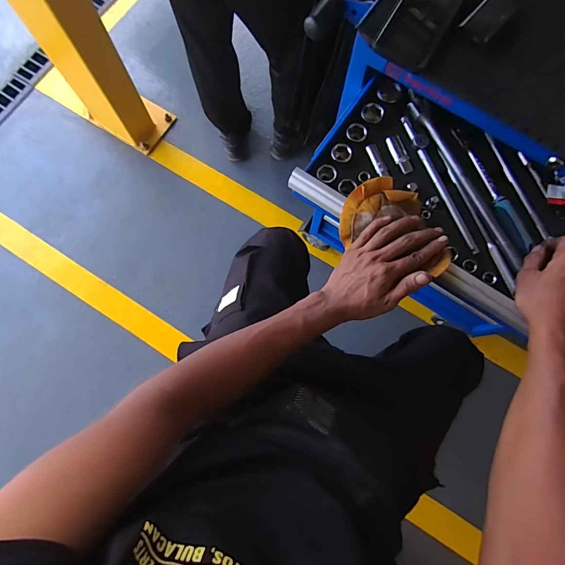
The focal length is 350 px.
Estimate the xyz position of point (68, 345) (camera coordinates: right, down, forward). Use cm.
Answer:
(-84.5, 25.1, 139.3)

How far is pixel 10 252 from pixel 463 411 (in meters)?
1.835

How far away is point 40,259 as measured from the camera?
146.4 centimetres

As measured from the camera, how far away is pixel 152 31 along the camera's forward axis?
1845 mm

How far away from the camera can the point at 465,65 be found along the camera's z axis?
1.679ft

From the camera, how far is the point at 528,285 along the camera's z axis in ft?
1.513

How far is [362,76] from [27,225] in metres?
1.567

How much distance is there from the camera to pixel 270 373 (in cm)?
47.2

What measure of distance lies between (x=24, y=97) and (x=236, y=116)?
1204 millimetres

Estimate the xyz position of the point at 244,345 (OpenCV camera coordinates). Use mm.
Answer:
(-47, 77, 430)

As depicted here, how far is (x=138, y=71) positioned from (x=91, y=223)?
32.78 inches

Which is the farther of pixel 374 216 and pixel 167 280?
pixel 167 280

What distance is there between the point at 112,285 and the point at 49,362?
0.371 meters

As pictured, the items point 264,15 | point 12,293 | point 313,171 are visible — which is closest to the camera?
point 313,171

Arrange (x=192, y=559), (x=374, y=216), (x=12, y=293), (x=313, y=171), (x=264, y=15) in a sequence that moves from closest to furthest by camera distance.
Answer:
(x=192, y=559)
(x=374, y=216)
(x=313, y=171)
(x=264, y=15)
(x=12, y=293)

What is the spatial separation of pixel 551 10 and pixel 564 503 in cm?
62.1

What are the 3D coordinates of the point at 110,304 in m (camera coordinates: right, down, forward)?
(-0.700, 0.089, 1.438)

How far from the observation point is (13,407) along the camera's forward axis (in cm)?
133.9

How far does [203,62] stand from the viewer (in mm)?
1152

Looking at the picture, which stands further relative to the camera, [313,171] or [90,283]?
[90,283]

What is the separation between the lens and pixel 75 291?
144.5 cm

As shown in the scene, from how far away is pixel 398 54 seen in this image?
501 mm
